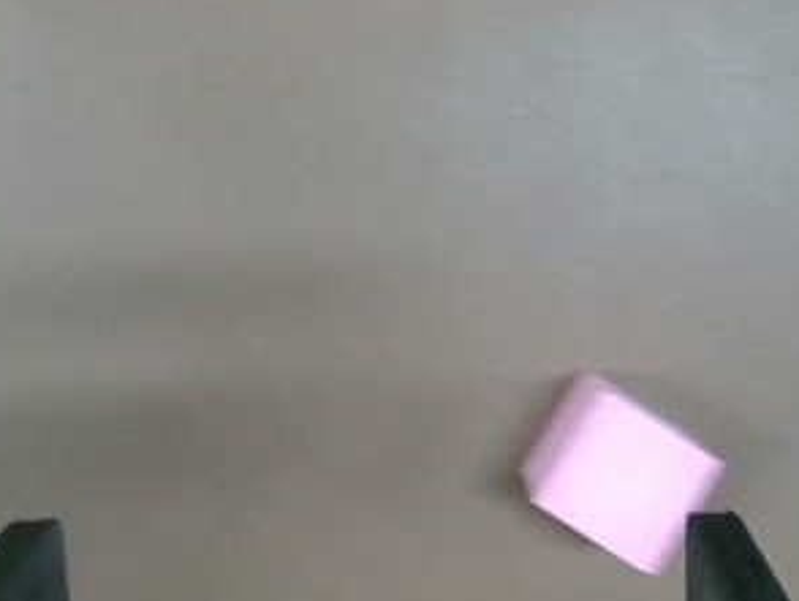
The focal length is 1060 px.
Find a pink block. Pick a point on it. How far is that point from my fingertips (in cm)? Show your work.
Where the fingertips would meet: at (380, 528), depth ≈ 16.4 cm
Pink block: at (610, 466), depth ≈ 47.2 cm
Ahead = object depth − fingertip depth = 47.2 − 16.4 = 30.8 cm
Right of the fingertips ≈ 8.3 cm
Down from the fingertips ≈ 8.4 cm
Straight-line distance = √(ahead² + right² + down²) = √(30.8² + 8.3² + 8.4²) = 33.0 cm
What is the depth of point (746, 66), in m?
0.537
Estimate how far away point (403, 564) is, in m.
0.524
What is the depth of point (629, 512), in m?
0.472
